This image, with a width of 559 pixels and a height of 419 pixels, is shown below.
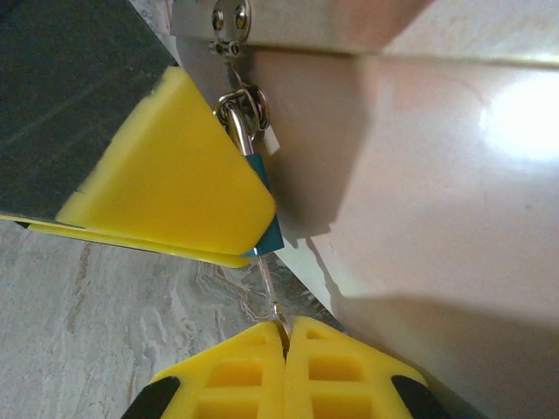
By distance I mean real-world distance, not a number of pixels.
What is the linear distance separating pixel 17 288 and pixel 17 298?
1.8 centimetres

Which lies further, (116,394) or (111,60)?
(116,394)

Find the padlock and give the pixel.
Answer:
(269, 235)

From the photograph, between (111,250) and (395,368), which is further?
(111,250)

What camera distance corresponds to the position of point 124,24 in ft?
0.199

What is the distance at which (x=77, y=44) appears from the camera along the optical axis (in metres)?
0.058

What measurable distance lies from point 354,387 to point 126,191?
5.3 cm

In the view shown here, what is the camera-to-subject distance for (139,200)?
0.203 feet

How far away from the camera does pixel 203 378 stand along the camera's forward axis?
0.065 meters

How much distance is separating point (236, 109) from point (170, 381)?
65mm

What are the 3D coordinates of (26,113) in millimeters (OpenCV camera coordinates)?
(-42, -16, 56)

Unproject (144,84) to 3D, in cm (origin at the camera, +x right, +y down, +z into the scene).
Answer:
(-2.5, -2.3, 6.2)

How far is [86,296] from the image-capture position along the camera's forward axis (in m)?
0.255

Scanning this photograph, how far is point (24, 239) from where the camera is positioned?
0.378 meters

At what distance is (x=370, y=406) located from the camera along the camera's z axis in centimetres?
5.9

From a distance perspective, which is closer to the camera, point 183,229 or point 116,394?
point 183,229

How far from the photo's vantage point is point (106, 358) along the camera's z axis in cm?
20.3

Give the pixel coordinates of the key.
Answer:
(270, 292)
